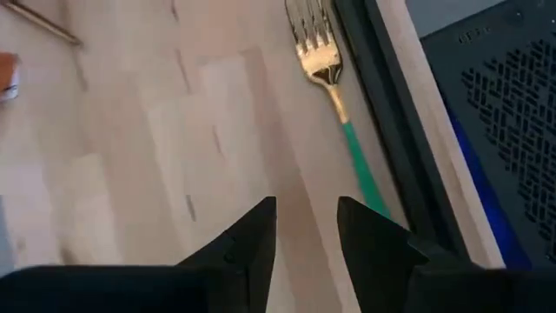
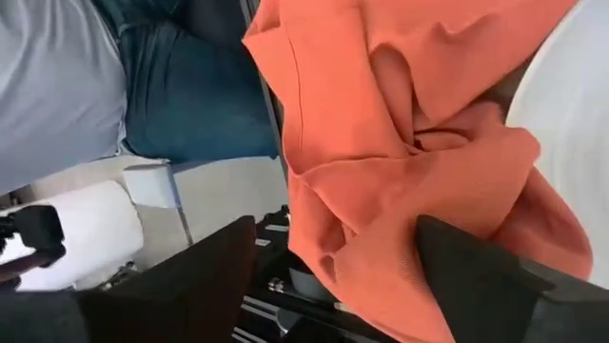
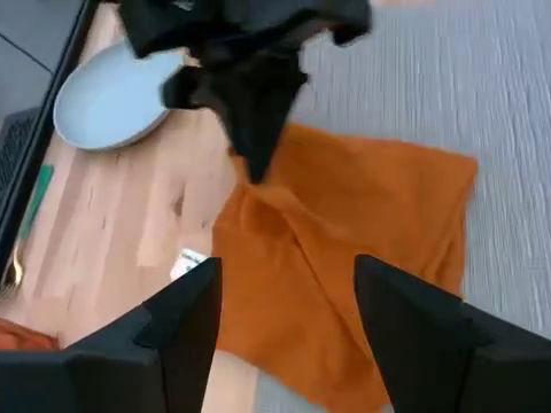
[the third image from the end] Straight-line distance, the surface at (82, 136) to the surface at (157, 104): 6.1 centimetres.
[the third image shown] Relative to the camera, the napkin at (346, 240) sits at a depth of 34.1 centimetres.
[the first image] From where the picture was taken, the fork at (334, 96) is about 17.5 centimetres away.
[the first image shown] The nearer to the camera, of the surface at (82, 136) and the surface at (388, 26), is the surface at (388, 26).
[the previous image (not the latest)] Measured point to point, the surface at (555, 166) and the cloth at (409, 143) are 6.6 centimetres apart.
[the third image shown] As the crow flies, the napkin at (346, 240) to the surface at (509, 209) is 14.7 centimetres.
